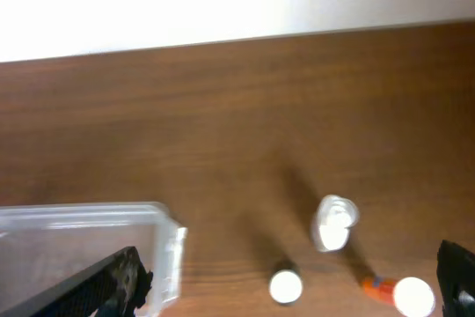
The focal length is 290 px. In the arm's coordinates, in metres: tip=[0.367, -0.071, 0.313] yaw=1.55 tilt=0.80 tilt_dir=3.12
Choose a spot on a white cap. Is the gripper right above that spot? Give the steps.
White cap: at (285, 284)
Spot straight below the gripper: (278, 266)
Offset right in the image ≈ 0.006 m
Offset up in the image ≈ -0.018 m
Image right, in the arm's axes = (cos(yaw), sin(yaw)) = (cos(1.55), sin(1.55)) = (0.021, 1.000)
Image up, in the arm's axes = (-sin(yaw), cos(yaw)) = (-1.000, 0.021)
Move = offset right · image right + offset up · image up = 0.006 · (0.021, 1.000) + (-0.018) · (-1.000, 0.021) = (0.018, 0.006) m
New position = tip + move = (0.367, -0.071) + (0.018, 0.006) = (0.385, -0.065) m
Distance to move = √(0.018² + 0.006²) = 0.019 m
Lined up (within 0.02 m)? 0.019 < 0.02, so yes
